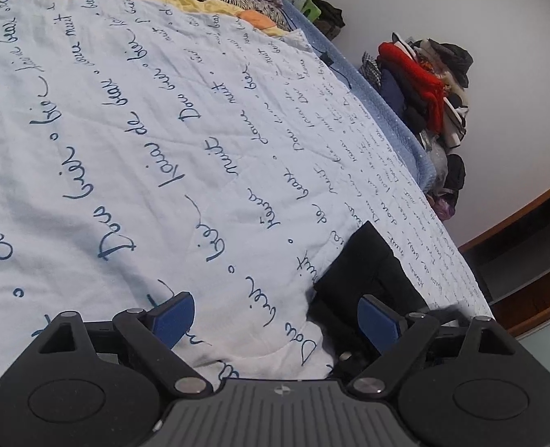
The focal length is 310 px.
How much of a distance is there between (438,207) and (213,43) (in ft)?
7.21

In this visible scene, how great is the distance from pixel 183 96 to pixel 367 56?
1.94 m

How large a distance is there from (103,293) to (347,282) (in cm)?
20.4

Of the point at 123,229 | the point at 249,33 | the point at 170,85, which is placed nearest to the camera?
the point at 123,229

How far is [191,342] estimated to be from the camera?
0.508ft

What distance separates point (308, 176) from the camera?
34.1 cm

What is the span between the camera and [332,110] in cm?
56.0

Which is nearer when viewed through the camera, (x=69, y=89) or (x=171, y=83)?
(x=69, y=89)

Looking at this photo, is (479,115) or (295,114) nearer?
(295,114)

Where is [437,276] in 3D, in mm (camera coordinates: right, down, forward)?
(298, 96, 496)

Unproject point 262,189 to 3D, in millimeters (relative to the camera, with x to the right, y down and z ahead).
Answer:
(-12, -31, 273)

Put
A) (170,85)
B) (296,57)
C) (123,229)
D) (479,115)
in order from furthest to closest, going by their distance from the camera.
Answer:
(479,115) > (296,57) > (170,85) > (123,229)

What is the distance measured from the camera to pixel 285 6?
1.18 m

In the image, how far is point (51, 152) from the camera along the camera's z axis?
0.15m

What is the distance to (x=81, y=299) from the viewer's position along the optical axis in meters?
0.13

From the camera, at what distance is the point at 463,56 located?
1663 millimetres

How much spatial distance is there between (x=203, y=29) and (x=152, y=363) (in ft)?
1.53

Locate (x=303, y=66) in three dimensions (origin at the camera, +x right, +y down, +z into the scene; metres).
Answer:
(0.061, -0.346, 0.609)

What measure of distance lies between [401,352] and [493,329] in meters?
0.04

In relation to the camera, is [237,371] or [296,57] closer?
[237,371]

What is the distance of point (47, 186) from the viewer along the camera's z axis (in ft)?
0.45

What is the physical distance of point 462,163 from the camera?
7.038 ft

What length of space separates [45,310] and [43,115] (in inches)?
5.17
